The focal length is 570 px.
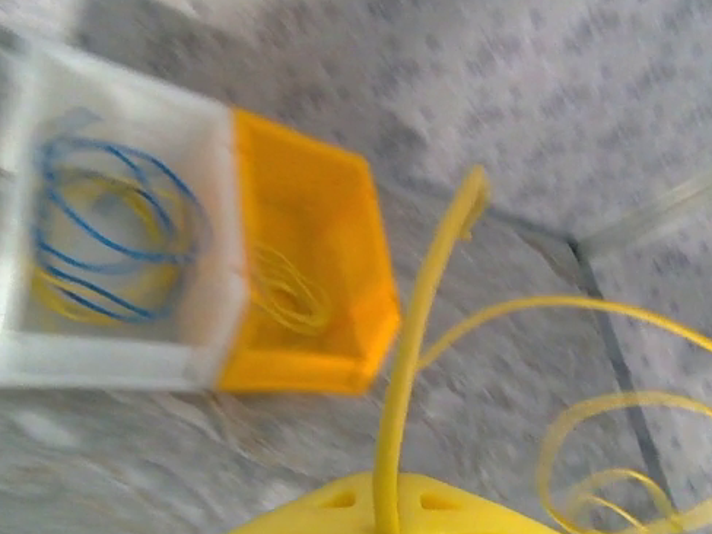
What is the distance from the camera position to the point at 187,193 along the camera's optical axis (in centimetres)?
37.3

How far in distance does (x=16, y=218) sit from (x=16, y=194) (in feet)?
0.040

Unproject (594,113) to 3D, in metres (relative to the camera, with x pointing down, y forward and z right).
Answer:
(-0.162, 0.598, 0.251)

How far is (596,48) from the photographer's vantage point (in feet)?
1.689

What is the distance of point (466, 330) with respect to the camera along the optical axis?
1.898 ft

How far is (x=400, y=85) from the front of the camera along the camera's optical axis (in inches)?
20.37

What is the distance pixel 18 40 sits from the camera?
0.408 m

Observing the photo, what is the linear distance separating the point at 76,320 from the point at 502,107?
43.0 cm

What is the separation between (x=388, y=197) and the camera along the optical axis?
0.597m

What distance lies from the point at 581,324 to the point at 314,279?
0.434 m

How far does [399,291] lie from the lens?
1.773 ft

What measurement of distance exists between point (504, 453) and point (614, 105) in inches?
14.66

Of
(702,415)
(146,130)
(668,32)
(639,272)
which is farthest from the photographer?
(639,272)

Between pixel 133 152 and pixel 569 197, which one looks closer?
pixel 133 152

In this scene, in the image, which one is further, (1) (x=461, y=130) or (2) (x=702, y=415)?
(2) (x=702, y=415)

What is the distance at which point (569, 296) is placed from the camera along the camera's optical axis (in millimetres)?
754

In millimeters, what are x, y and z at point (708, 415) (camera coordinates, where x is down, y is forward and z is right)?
(192, 715, 457)
